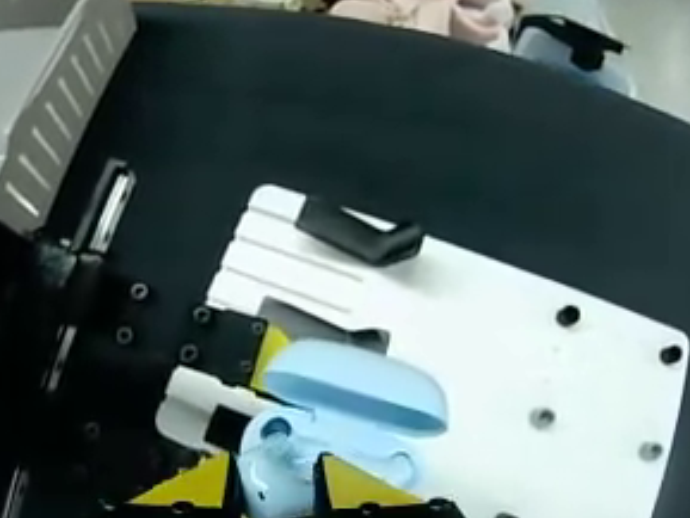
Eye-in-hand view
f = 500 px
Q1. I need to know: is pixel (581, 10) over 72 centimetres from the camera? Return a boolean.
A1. true

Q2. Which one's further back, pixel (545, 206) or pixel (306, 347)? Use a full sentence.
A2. Between pixel (545, 206) and pixel (306, 347), the greater distance from the camera belongs to pixel (545, 206).

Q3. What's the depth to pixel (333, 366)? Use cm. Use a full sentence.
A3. Pixel (333, 366) lies at roughly 11.9 centimetres from the camera.

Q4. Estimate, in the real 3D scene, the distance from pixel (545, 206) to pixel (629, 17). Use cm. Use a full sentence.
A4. The segment joining pixel (545, 206) and pixel (629, 17) has a length of 167.9 centimetres.

